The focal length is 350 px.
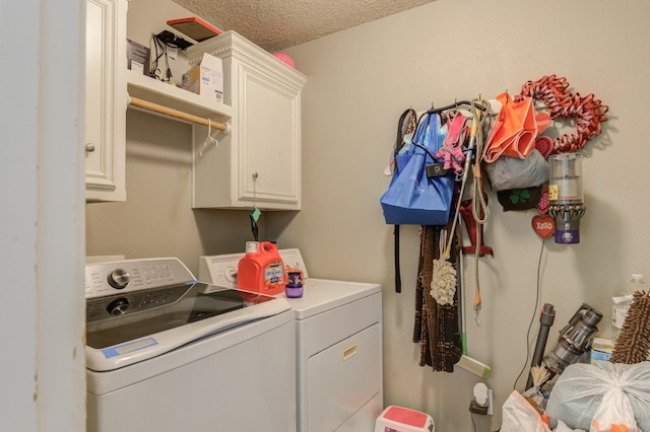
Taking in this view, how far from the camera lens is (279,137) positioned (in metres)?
2.06

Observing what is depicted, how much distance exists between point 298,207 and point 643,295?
167cm

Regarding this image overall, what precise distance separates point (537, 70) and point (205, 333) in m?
1.74

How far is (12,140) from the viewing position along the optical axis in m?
0.37

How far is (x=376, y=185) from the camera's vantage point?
2.00 metres

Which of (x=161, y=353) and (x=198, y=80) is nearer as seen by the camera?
(x=161, y=353)

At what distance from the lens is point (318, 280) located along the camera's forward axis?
2092 mm

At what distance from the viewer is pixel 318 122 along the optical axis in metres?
2.21

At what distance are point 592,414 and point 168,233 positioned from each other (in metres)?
1.85

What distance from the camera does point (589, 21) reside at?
150 cm

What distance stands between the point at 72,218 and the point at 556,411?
4.82ft

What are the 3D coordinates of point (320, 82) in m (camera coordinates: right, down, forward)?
(-0.03, -0.84, 2.20)

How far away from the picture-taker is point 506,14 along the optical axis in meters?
1.67

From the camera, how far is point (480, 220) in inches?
61.8

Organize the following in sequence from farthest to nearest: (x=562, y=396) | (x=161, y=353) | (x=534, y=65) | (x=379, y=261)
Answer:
1. (x=379, y=261)
2. (x=534, y=65)
3. (x=562, y=396)
4. (x=161, y=353)

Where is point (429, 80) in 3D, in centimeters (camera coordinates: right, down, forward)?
(55, -71, 185)

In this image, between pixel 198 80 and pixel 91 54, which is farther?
pixel 198 80

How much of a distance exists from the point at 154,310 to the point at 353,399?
1008 millimetres

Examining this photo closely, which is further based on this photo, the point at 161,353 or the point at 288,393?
the point at 288,393

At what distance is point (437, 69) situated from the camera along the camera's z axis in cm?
183

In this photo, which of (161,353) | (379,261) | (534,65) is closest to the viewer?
(161,353)

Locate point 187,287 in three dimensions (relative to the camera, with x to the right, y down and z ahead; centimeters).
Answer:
(-57, 30, 147)

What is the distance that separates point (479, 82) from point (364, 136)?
25.6 inches
